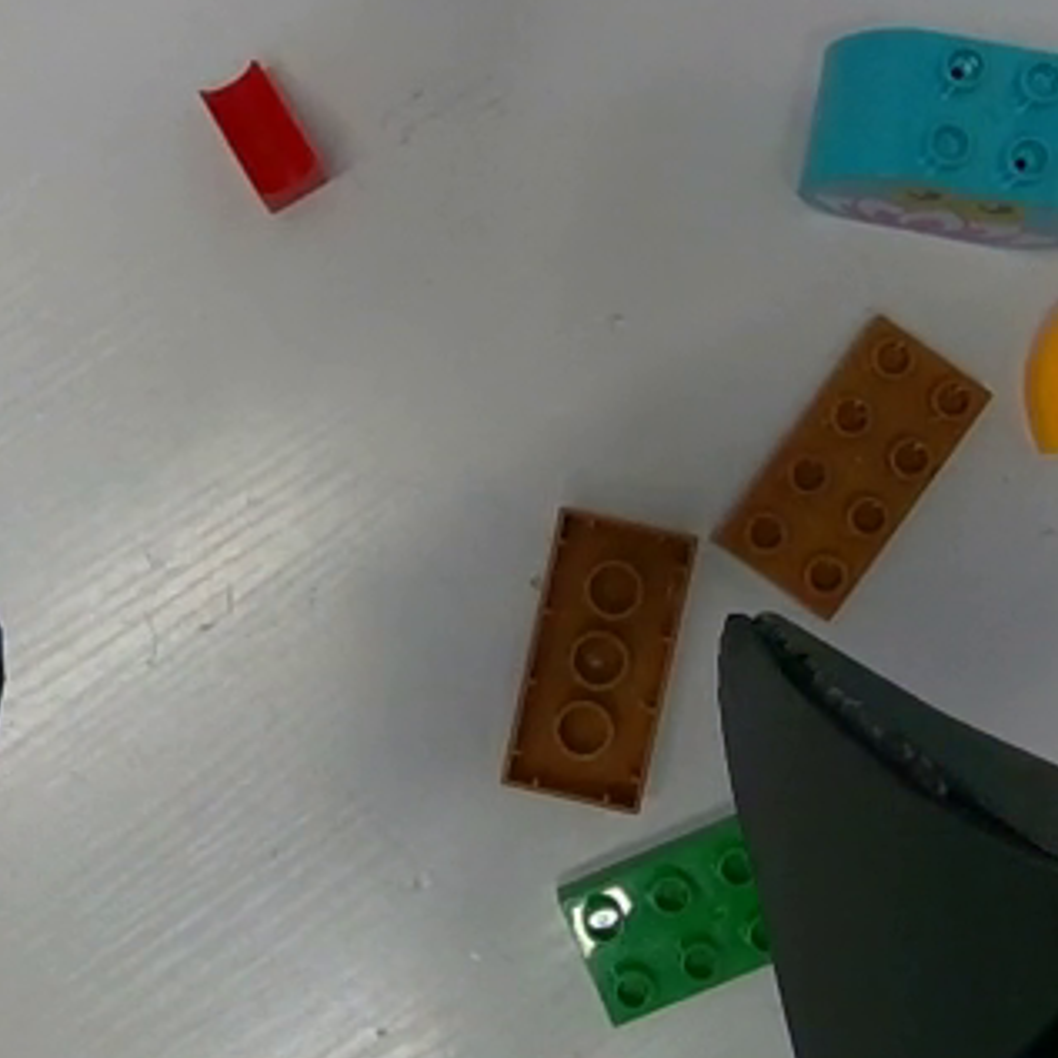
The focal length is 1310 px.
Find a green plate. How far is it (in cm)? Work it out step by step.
Location: (679, 919)
Endpoints: (640, 850), (703, 994)
Size in the image = sqrt((703 - 640)**2 + (994 - 850)**2) = 157 px
Actual size ~ 3.4 cm
Distance = focal length * actual size / size in the image = 1310 * 3.4 / 157 = 28.4 cm
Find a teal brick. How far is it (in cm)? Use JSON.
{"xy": [962, 138], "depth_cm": 26.4}
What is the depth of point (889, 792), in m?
0.098
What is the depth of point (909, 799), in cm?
9.5
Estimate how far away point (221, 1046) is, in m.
0.307
